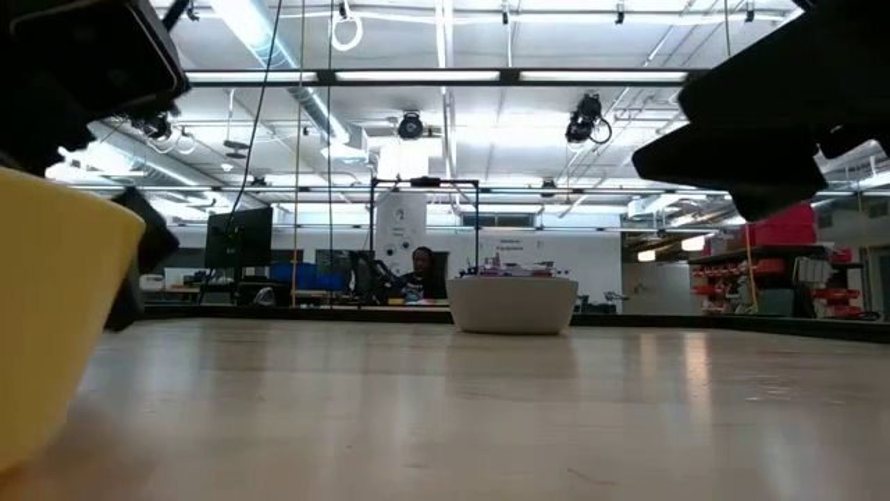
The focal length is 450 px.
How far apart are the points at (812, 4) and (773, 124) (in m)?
0.103
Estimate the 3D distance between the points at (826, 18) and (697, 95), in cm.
3.8
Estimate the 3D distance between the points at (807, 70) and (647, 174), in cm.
5.8
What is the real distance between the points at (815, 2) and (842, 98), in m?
0.100
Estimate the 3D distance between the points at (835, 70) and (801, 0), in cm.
9.7
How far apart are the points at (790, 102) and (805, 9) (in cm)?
10.4
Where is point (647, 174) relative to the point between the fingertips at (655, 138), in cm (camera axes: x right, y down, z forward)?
0.5, 1.0, 1.8
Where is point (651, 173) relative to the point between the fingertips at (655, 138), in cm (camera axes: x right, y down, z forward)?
0.7, 0.9, 1.8
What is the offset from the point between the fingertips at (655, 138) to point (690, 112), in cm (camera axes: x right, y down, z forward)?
0.0, -0.2, -2.3
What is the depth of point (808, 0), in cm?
19.0
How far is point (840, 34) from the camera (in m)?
0.128
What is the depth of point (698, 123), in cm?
13.6
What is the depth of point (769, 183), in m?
0.178
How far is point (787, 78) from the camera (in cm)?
12.8
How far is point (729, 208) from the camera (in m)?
0.242
